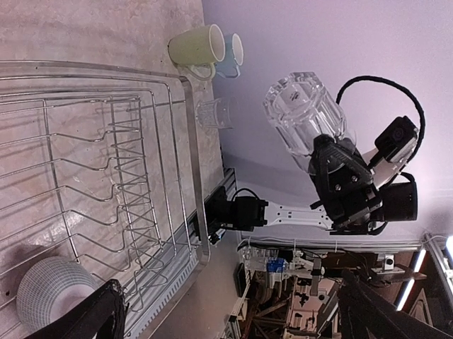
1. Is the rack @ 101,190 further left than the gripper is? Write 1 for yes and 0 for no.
1
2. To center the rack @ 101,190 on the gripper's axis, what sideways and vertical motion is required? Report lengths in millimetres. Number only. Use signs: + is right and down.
(-182, 85)
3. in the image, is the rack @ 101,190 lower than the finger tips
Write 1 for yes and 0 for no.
0
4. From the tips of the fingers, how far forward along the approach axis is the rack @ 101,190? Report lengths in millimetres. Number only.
224
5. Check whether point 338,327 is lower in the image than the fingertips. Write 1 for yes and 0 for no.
1
